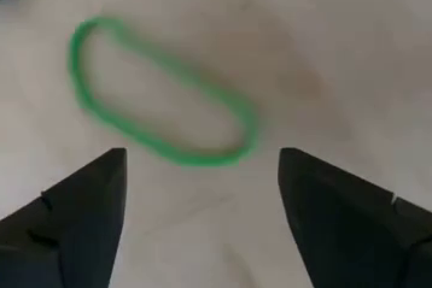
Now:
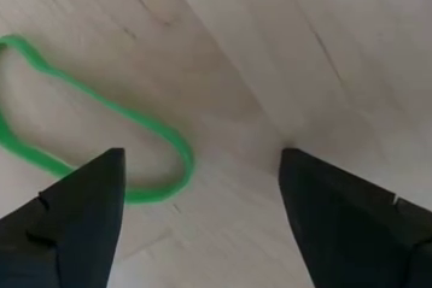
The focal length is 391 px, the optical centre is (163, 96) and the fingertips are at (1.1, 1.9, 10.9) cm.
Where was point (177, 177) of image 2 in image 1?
[239, 145]
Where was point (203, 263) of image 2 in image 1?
[258, 225]
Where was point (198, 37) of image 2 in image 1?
[267, 19]
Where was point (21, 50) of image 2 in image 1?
[110, 29]
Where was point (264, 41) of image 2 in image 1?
[328, 23]
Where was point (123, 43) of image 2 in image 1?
[200, 24]
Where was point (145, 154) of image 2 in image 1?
[211, 123]
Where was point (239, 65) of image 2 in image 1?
[303, 45]
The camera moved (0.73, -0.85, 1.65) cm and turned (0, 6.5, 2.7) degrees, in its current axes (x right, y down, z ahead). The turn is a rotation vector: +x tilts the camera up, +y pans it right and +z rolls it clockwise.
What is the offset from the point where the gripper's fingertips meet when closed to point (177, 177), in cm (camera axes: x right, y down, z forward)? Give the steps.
Same point in image 1: (239, 145)
Lens distortion: small
With the camera's turn undone = (239, 145) rotated by (0, -6.5, -2.7) degrees = (196, 142)
Parallax in y = 142 − 177 = -35 px
Pixels from centre = 142 − 96 = 46 px
Depth = (focal length × move down − pixels from centre × move ahead) ÷ parallax = (391 × (-0.85) − 46 × 1.65) ÷ (-35) = (-332.35 − 75.9) ÷ (-35) = -408.25 ÷ (-35) = 11.7 cm
Right of the camera = (x − centre x) × depth ÷ focal length = (177 − 163) × 11.7 ÷ 391 = 0.4 cm
Down from the camera = (y − centre y) × depth ÷ focal length = (177 − 96) × 11.7 ÷ 391 = 2.4 cm
From the fingertips = (right, down, depth) − fingertips = (0.4, 2.4, 11.7) − (1.1, 1.9, 10.9) = (-0.7, 0.5, 0.8) cm
Between the fingers? maybe
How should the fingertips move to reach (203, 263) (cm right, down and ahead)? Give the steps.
Same point in image 1: (258, 225)
Lens distortion: small
With the camera's turn undone = (258, 225) rotated by (0, -6.5, -2.7) degrees = (218, 219)
Parallax in y = 219 − 263 = -44 px
Pixels from centre = 219 − 96 = 123 px
Depth = (focal length × move down − pixels from centre × move ahead) ÷ parallax = (391 × (-0.85) − 123 × 1.65) ÷ (-44) = (-332.35 − 202.95) ÷ (-44) = -535.3 ÷ (-44) = 12.2 cm
Right of the camera = (x − centre x) × depth ÷ focal length = (203 − 163) × 12.2 ÷ 391 = 1.2 cm
Down from the camera = (y − centre y) × depth ÷ focal length = (263 − 96) × 12.2 ÷ 391 = 5.2 cm
From the fingertips = (right, down, depth) − fingertips = (1.2, 5.2, 12.2) − (1.1, 1.9, 10.9) = (0.1, 3.3, 1.3) cm
Between the fingers? no
